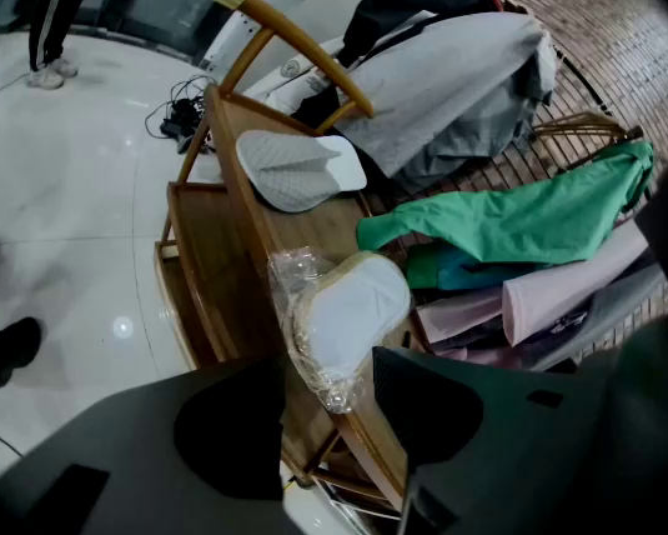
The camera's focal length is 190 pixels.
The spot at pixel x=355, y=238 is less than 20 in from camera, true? yes
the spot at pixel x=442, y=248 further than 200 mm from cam yes
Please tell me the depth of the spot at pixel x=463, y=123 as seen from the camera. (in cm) 35.1
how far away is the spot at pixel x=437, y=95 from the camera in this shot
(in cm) 30.3
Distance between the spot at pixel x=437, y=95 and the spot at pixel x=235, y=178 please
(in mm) 484
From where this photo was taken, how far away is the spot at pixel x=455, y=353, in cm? 42.3
